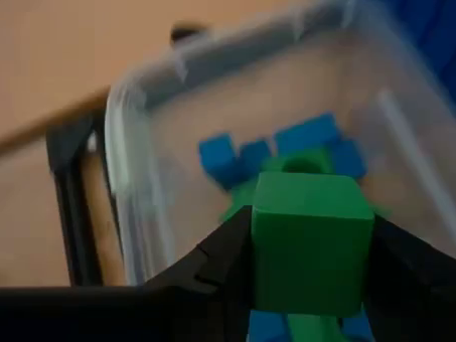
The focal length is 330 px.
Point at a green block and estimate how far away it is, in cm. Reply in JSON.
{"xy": [313, 216], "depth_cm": 8.0}
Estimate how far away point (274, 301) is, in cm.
8.7
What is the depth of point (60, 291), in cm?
3.5
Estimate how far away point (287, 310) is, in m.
0.087
